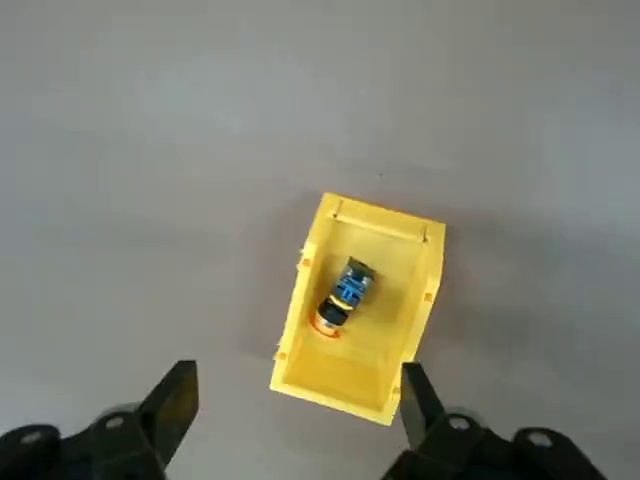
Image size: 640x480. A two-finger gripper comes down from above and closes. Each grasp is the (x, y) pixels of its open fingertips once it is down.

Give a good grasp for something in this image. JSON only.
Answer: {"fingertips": [[287, 283], [371, 307]]}

